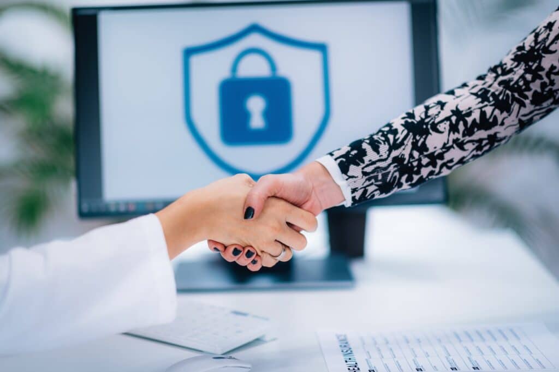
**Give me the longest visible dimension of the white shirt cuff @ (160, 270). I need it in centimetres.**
11.2 centimeters

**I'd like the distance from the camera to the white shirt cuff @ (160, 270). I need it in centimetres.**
81.1 centimeters

